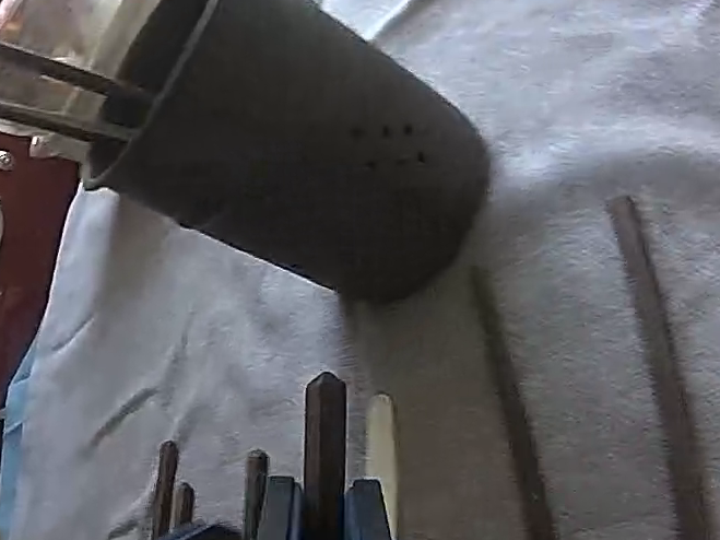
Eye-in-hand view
Question: Set the gripper width for the black holder @ [287, 138]: how wide is it?
Answer: 0.071 m, roughly.

Question: How far off is the black holder @ [287, 138] from whoever took this picture?
Answer: Approximately 0.164 m.

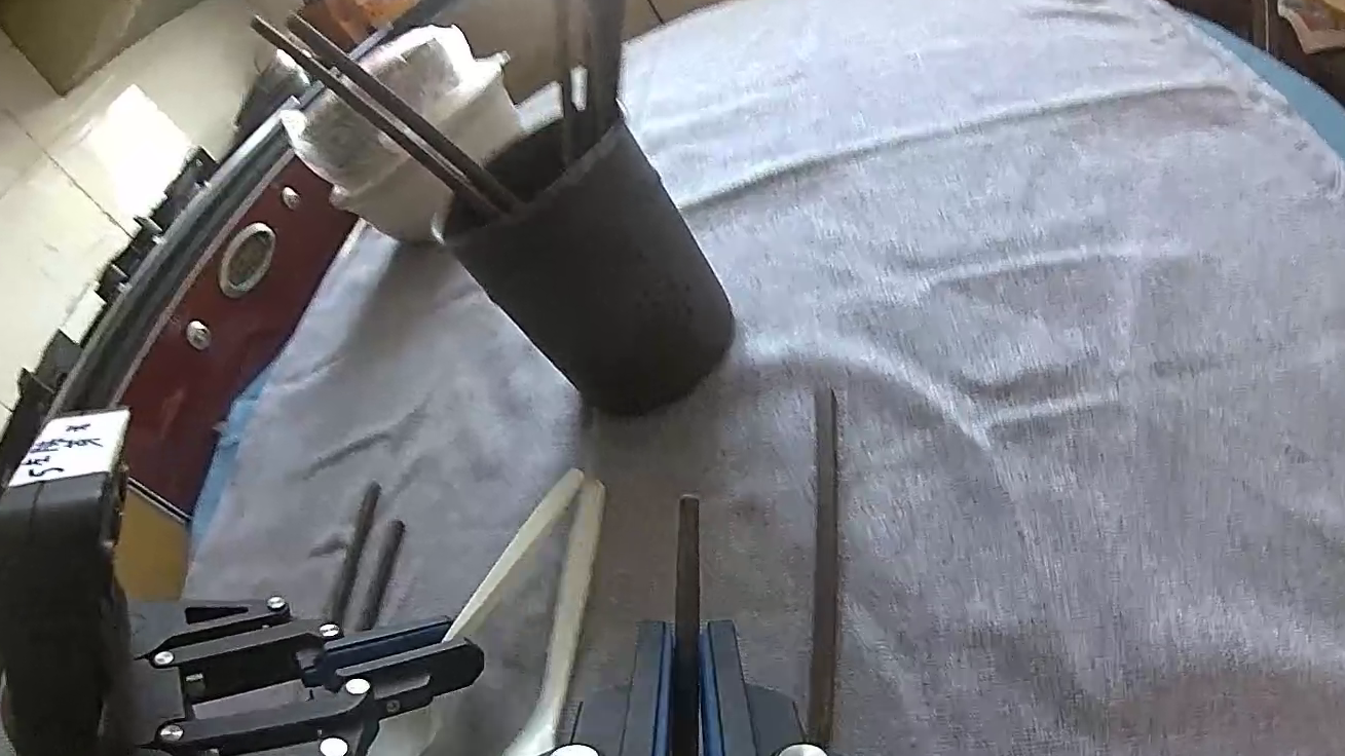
Question: Set the gripper width for the black utensil holder: how wide is it?
Answer: 0.071 m, roughly.

Question: How far off is the black utensil holder from whoever took this picture?
Answer: Approximately 0.200 m.

